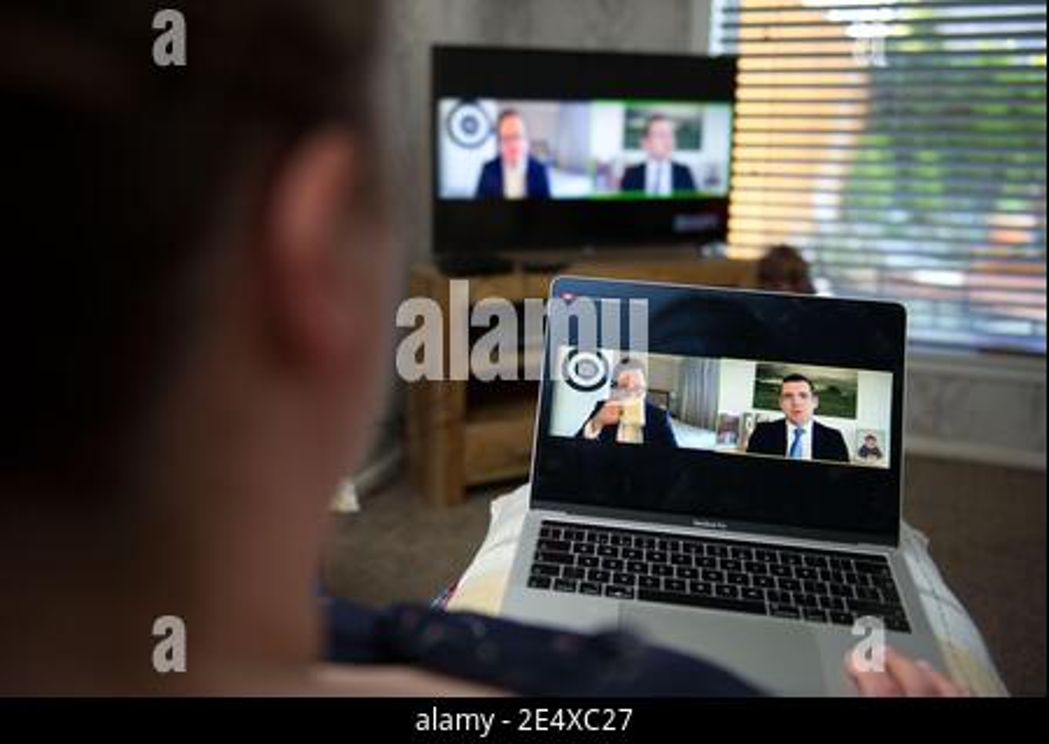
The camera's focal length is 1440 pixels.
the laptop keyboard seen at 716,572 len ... 267 mm.
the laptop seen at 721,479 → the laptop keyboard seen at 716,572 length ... 91 mm.
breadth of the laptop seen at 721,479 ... 358 mm.
